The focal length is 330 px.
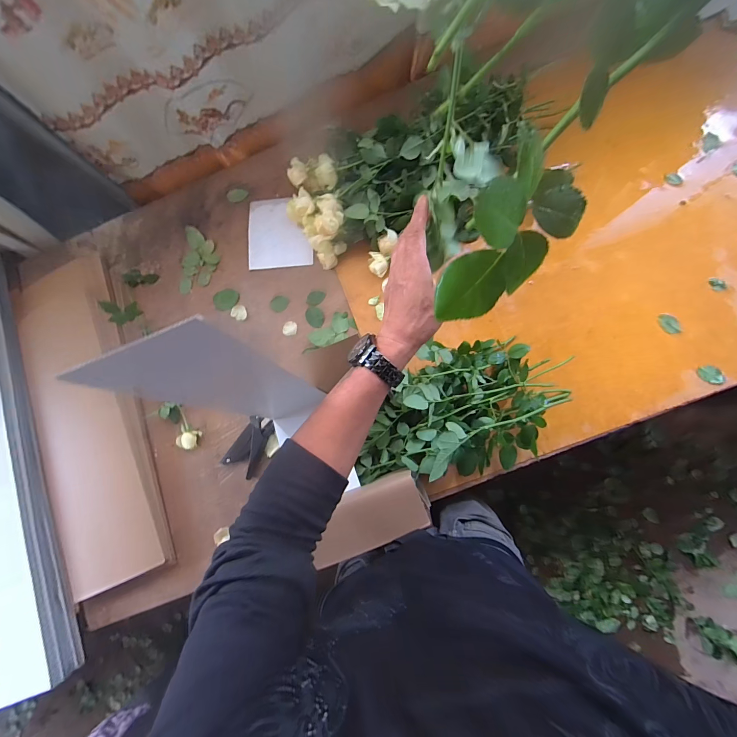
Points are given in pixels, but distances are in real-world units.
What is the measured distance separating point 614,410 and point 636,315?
0.191 metres

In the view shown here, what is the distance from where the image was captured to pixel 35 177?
723 mm

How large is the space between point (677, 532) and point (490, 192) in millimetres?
1662

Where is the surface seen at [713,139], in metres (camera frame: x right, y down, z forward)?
(0.698, -0.463, 0.672)

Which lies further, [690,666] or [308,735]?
[690,666]

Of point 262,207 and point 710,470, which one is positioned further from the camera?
point 710,470

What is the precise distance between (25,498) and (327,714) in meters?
0.837

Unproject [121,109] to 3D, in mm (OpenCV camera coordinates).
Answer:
(-489, -513, 659)

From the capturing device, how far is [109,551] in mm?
676

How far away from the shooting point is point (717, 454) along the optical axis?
3.937 feet

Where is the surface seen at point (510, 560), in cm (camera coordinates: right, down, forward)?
(19.2, 26.0, 45.1)

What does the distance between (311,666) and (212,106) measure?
93.3cm

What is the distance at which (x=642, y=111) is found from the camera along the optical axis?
35.75 inches

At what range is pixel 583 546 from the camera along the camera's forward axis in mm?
1226

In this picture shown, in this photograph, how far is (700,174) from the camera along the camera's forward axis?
65.1cm

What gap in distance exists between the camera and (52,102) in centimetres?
60.2

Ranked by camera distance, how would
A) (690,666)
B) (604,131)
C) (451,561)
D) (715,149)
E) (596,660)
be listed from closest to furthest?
(596,660) < (451,561) < (715,149) < (604,131) < (690,666)

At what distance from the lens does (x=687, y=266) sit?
2.089 feet

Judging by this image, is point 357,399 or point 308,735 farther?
point 357,399

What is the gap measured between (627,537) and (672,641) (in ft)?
1.219

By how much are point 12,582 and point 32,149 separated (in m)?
0.884

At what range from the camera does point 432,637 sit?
0.240 meters

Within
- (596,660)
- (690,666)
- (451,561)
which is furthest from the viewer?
(690,666)
